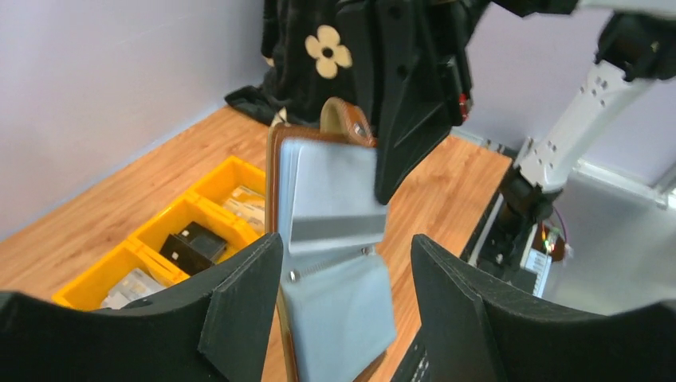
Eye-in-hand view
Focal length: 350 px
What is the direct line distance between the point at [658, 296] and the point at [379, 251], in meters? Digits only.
0.487
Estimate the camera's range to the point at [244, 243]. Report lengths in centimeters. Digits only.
58.1
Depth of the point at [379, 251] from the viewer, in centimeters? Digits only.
63.5
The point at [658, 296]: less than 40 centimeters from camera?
nope
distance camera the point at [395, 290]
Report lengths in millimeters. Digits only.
585
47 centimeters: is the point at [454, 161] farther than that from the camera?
yep
